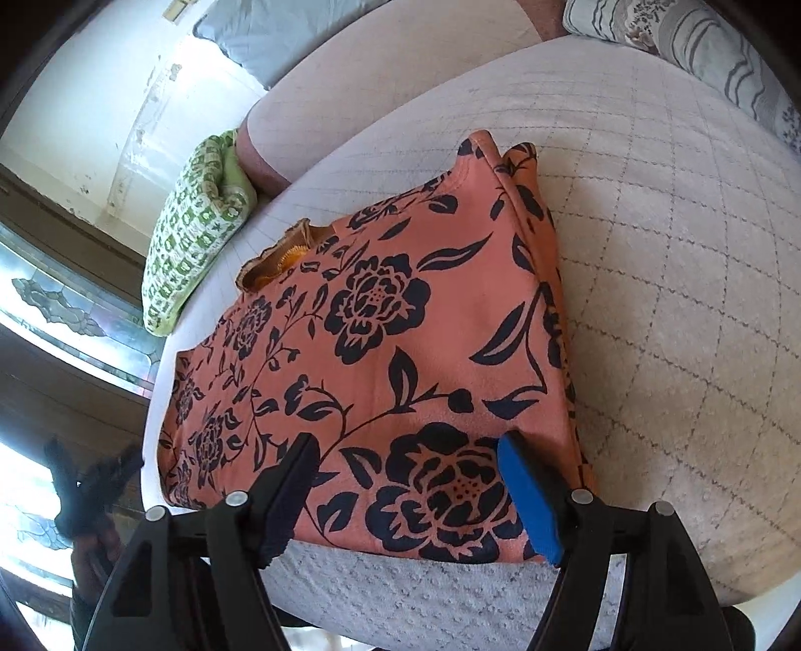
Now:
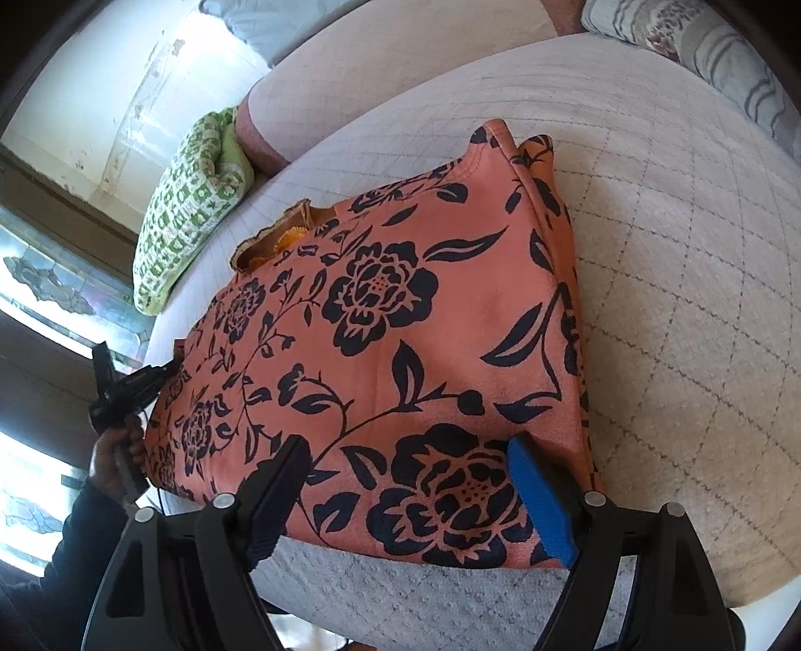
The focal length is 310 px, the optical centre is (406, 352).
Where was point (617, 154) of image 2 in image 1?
[598, 154]
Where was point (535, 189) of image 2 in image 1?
[518, 195]
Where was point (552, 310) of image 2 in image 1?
[535, 308]
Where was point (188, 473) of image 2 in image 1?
[200, 486]
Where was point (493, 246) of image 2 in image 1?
[479, 252]
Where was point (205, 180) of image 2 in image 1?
[209, 203]
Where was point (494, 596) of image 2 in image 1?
[493, 591]
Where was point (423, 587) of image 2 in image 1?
[424, 584]
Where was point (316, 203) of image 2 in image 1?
[315, 222]
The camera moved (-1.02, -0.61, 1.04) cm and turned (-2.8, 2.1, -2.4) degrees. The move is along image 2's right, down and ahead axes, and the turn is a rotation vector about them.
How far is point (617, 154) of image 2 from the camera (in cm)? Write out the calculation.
Match in image 1: (598, 154)
Lens distortion: too large to triangulate
Depth by eye ~ 16.0 cm
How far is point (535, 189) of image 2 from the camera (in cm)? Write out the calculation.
Match in image 1: (518, 195)
Lens distortion: too large to triangulate
Depth by eye ~ 15.2 cm
